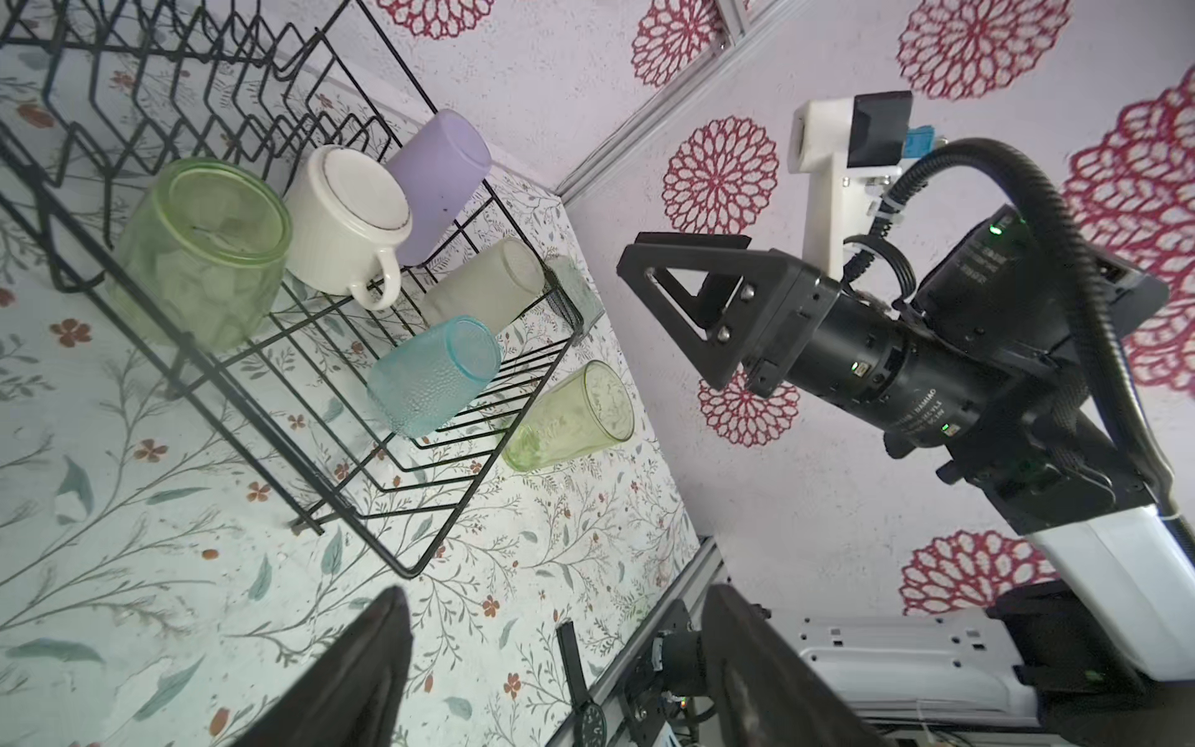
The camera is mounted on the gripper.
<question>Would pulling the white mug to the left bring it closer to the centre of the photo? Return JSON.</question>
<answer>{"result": "no"}</answer>
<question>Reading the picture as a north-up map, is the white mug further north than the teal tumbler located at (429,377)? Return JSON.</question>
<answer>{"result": "yes"}</answer>
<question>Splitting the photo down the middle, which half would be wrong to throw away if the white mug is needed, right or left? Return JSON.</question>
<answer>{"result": "left"}</answer>
